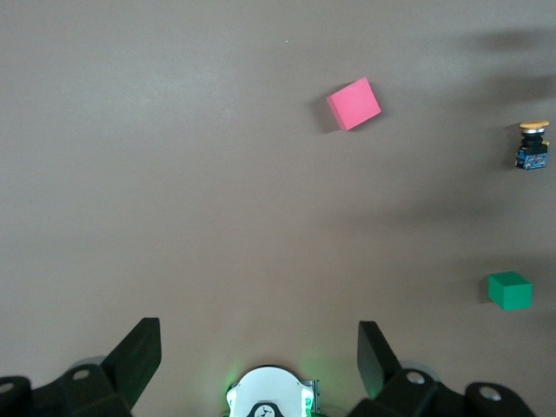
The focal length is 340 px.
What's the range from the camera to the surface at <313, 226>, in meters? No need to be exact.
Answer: 0.63 meters
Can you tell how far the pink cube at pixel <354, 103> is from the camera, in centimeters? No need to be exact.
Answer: 52 centimeters
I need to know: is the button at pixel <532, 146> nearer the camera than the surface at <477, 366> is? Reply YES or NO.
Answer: YES
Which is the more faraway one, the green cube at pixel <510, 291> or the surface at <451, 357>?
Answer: The surface at <451, 357>
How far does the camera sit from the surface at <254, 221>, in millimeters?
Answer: 633 millimeters
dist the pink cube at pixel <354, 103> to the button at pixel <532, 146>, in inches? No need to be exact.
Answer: 12 inches
